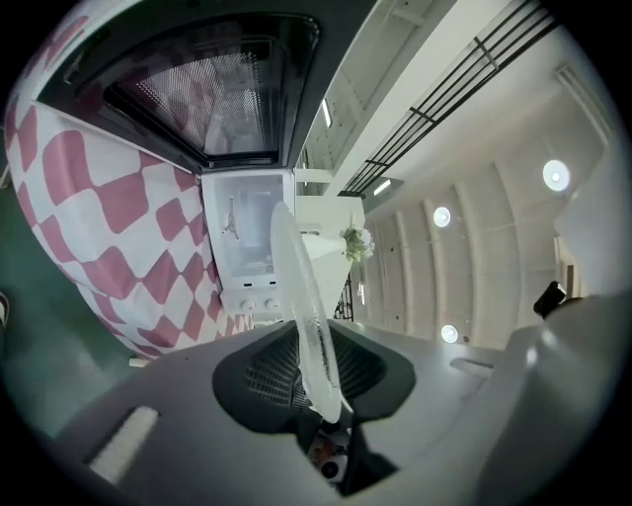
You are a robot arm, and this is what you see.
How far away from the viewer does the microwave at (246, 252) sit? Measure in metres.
The estimated depth of the microwave at (246, 252) from the camera is 0.40m.
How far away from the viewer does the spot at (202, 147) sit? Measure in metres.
The estimated depth of the spot at (202, 147) from the camera is 0.19m.
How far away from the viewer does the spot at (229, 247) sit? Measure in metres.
The estimated depth of the spot at (229, 247) from the camera is 0.38m.
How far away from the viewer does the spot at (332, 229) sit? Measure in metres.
The estimated depth of the spot at (332, 229) from the camera is 3.68m.
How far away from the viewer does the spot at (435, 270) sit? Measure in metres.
The estimated depth of the spot at (435, 270) from the camera is 3.97m.
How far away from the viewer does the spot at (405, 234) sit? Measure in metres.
The estimated depth of the spot at (405, 234) from the camera is 4.97m.
